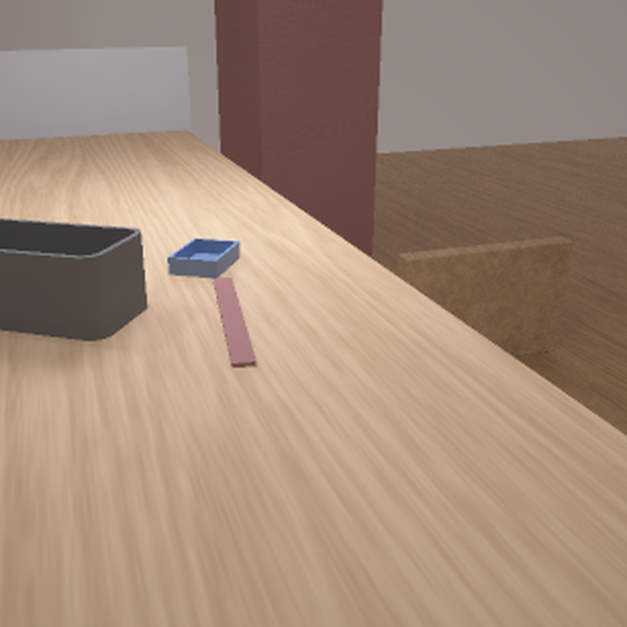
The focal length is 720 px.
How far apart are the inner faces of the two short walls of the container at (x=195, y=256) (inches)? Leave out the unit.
2.7
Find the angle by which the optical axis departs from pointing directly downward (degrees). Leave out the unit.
68
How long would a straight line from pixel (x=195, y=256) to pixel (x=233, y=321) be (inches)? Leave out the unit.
8.0
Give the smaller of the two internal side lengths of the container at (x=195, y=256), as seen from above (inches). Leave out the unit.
1.9
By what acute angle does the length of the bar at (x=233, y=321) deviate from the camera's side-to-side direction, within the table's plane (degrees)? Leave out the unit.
79
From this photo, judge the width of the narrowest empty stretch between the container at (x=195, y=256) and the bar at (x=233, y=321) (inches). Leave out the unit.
0.4
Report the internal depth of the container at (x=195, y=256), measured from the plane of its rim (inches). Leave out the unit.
0.6
